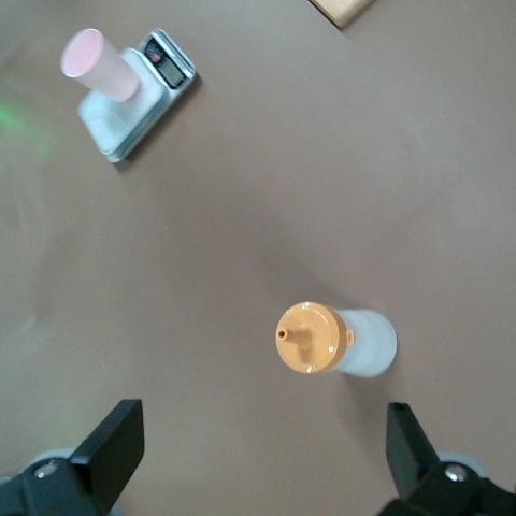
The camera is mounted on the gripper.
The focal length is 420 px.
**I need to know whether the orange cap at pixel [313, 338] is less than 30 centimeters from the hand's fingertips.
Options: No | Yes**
Yes

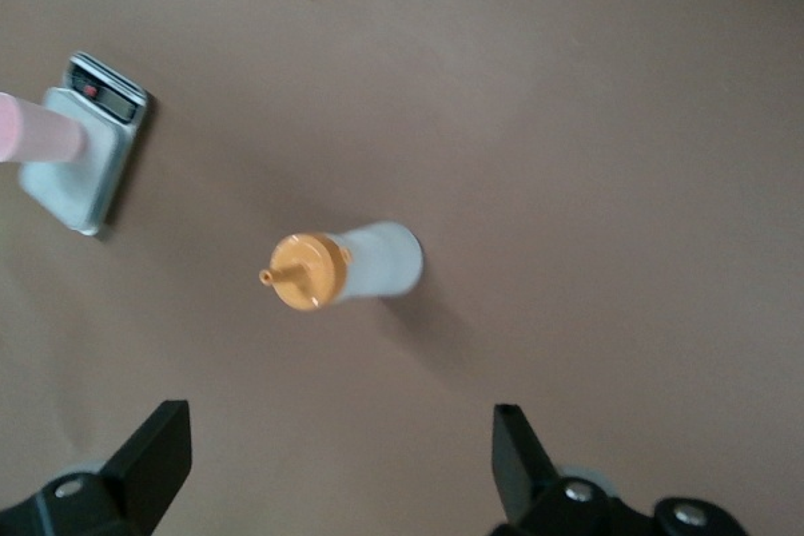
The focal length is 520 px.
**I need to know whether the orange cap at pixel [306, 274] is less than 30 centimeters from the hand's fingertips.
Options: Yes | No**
Yes

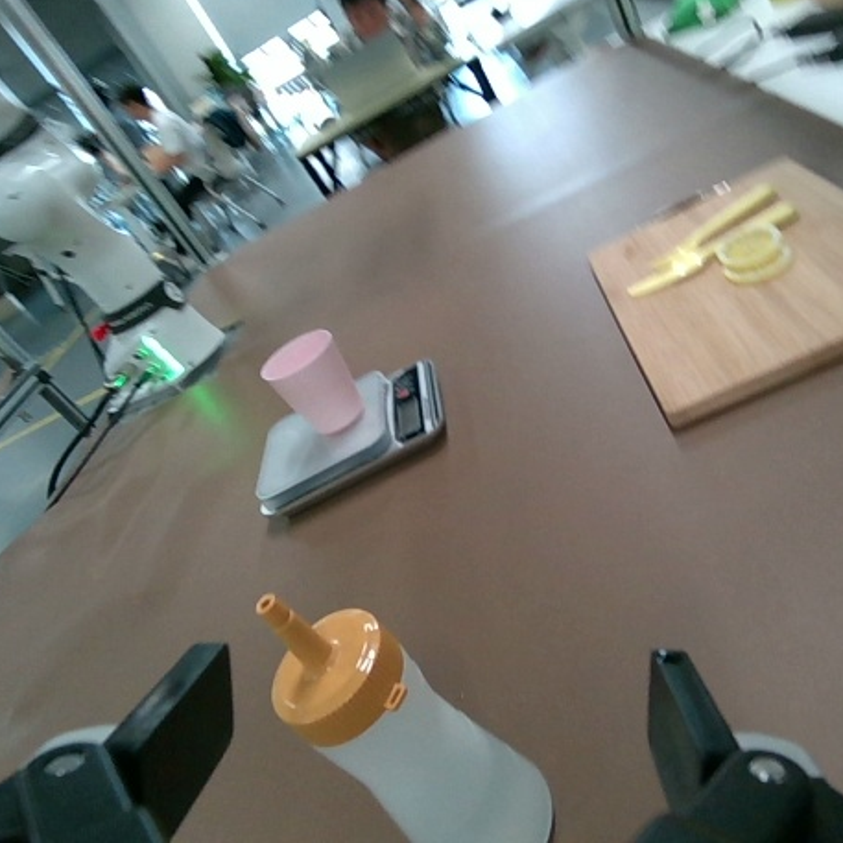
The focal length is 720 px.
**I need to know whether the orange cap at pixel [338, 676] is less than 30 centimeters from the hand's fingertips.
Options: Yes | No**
Yes

